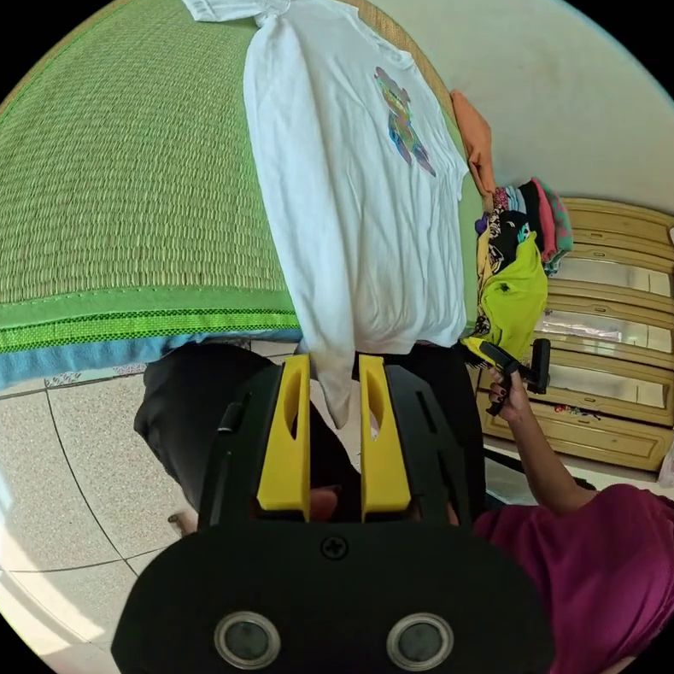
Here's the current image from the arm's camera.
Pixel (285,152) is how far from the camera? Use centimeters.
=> 18.1 centimeters
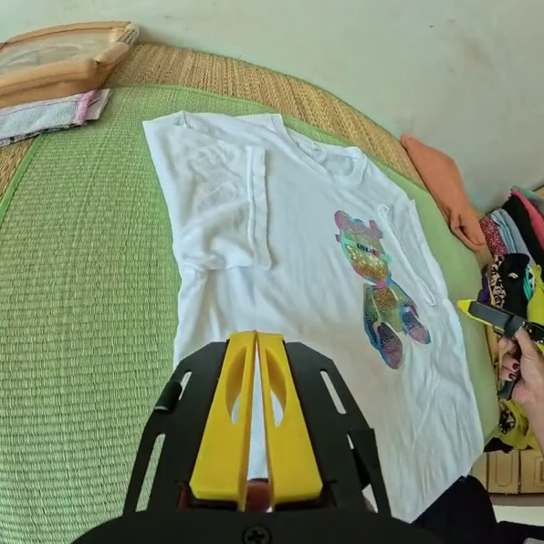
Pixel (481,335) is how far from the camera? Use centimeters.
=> 57.2 centimeters
